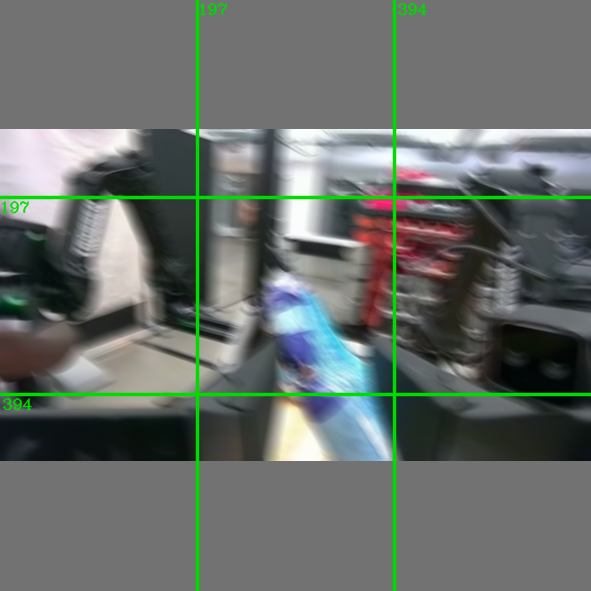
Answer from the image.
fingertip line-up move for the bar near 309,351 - left 6 millimetres and down 0 millimetres
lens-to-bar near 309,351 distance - 107 millimetres
